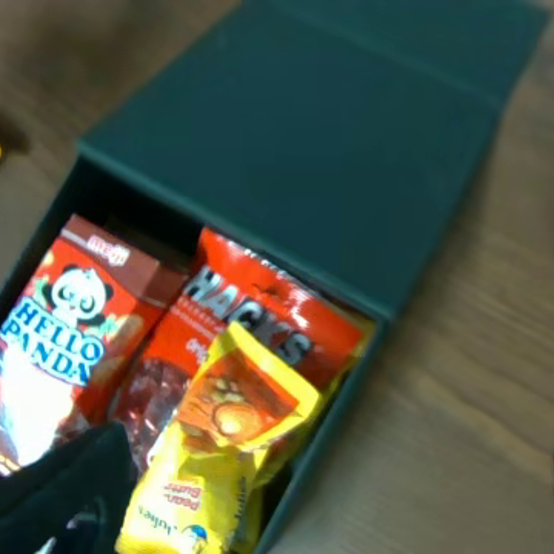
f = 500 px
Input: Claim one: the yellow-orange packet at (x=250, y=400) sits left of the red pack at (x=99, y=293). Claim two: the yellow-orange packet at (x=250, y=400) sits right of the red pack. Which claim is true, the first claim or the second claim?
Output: the second claim
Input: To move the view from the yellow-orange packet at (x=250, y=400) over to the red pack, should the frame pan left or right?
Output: left
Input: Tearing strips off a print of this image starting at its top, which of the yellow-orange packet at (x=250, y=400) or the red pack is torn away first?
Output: the red pack
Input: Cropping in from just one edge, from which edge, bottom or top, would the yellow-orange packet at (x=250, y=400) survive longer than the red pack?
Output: top
